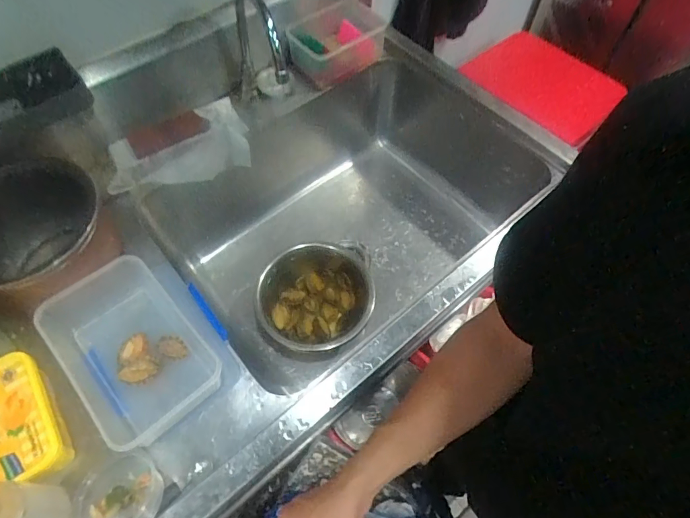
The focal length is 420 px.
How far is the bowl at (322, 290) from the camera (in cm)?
92.9
